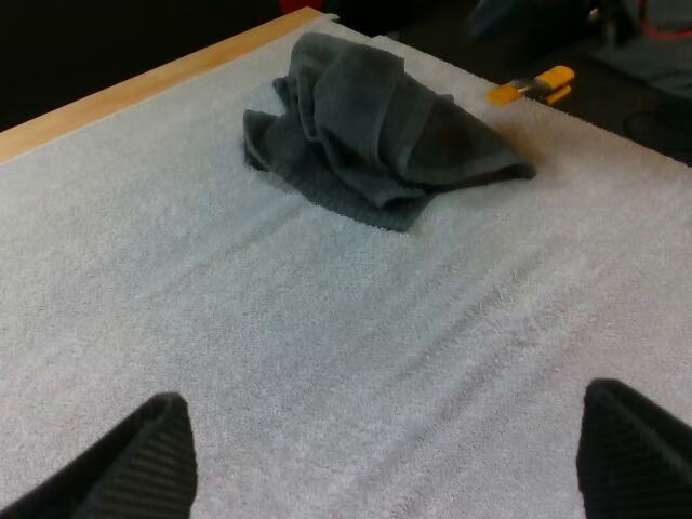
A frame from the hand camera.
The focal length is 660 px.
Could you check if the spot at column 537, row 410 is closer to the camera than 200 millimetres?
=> No.
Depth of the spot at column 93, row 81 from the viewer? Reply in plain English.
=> The spot at column 93, row 81 lies at roughly 773 millimetres from the camera.
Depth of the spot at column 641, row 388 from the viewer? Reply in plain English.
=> From the lens, the spot at column 641, row 388 is about 447 millimetres away.
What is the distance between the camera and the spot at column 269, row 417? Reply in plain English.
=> From the lens, the spot at column 269, row 417 is about 429 millimetres away.
